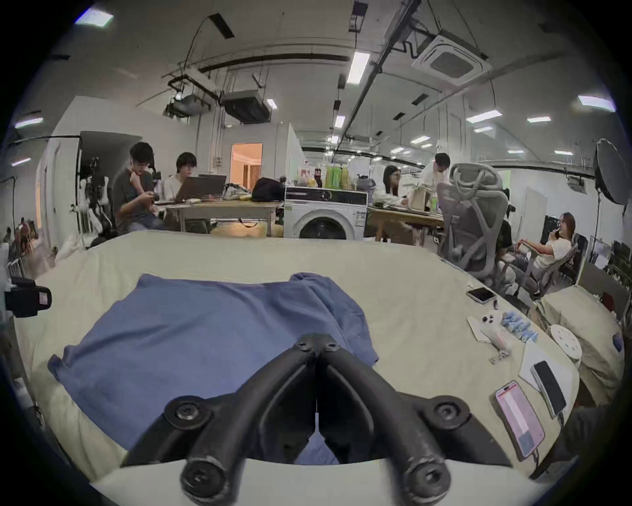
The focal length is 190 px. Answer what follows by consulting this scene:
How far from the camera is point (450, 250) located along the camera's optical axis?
103.6cm

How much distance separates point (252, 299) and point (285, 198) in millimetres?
986

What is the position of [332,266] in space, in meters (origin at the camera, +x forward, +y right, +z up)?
(0.655, 0.059, -0.047)

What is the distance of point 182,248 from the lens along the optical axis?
0.708 m

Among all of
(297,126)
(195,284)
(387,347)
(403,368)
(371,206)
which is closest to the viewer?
(403,368)

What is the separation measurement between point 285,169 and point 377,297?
20.098 feet

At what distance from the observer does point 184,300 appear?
0.365 meters

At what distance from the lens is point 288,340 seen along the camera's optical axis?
12.05 inches

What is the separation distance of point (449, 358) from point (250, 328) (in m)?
0.384

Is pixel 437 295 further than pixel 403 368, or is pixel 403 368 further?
pixel 437 295

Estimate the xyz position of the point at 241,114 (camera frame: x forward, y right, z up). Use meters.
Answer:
(4.237, -2.174, 4.059)

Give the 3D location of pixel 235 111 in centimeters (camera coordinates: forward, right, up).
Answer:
(399.9, -226.7, 400.3)

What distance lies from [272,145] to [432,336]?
21.250ft

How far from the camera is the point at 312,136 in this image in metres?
6.906

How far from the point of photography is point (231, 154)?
5.324 meters

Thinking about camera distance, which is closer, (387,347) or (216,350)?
(216,350)

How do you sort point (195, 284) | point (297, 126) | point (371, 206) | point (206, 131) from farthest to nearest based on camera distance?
1. point (297, 126)
2. point (206, 131)
3. point (371, 206)
4. point (195, 284)

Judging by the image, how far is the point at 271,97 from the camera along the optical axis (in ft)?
17.530

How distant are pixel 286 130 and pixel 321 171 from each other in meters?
5.069

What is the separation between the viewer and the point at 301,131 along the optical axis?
676.0cm

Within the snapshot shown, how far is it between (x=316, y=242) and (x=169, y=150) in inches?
227.13

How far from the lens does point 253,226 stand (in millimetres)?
1696

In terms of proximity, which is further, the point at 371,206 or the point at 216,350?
the point at 371,206
